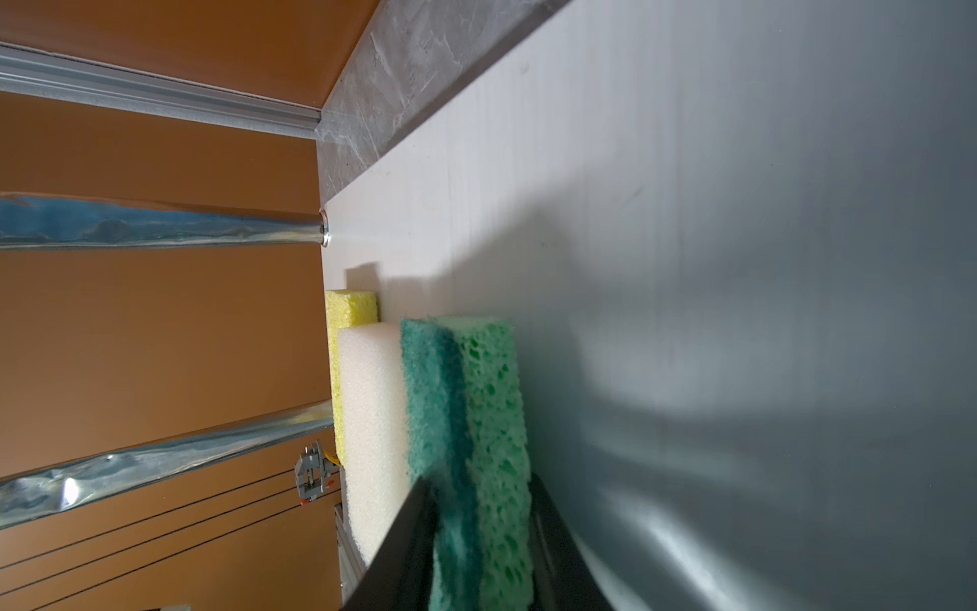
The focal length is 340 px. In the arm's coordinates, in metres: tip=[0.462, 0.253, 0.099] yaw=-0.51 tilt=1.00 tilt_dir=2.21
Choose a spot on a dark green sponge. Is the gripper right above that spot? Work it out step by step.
Dark green sponge: pixel (476, 403)
Spot straight below the gripper: (532, 469)
Error right in the picture ≈ 0.009 m (as if seen from straight overhead; perspective puts the point's pixel left of the landing spot)
Error up in the picture ≈ 0.030 m
Picture right, in the arm's axes = (cos(yaw), sin(yaw)) = (cos(-0.51), sin(-0.51)) = (0.873, -0.488)
Picture up, in the arm's axes = (-sin(yaw), cos(yaw)) = (0.488, 0.873)
Move = error right · picture right + error up · picture up = 0.009 · (0.873, -0.488) + 0.030 · (0.488, 0.873) = (0.022, 0.022) m
Target = tip + move = (0.462, 0.253) + (0.022, 0.022) = (0.484, 0.275) m
Length of the move = √(0.022² + 0.022²) = 0.031 m
Lined up (within 0.02 m)? 0.031 ≥ 0.02, so no
